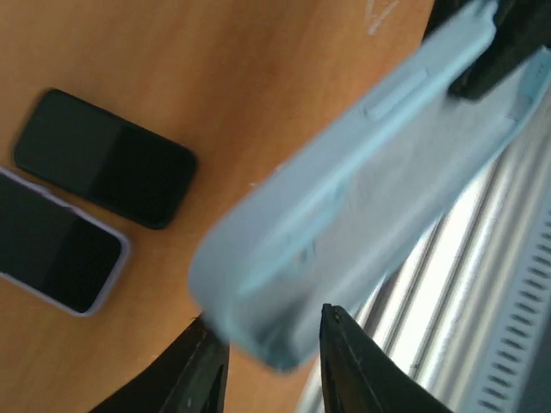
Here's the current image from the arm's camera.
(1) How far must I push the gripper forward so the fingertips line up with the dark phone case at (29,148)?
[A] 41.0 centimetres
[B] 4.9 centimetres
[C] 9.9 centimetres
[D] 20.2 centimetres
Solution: [D] 20.2 centimetres
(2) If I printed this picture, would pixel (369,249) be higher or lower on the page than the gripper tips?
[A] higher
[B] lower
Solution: [A] higher
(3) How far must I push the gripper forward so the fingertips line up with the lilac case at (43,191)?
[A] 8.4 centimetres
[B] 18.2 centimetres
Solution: [B] 18.2 centimetres
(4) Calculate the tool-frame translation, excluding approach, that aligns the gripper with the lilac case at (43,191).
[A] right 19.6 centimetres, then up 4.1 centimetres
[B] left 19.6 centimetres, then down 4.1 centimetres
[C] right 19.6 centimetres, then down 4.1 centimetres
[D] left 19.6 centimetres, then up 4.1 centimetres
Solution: [B] left 19.6 centimetres, then down 4.1 centimetres
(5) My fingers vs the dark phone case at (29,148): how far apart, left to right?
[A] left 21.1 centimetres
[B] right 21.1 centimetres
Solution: [A] left 21.1 centimetres
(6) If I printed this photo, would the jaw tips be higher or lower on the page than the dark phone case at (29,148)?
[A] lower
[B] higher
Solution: [A] lower
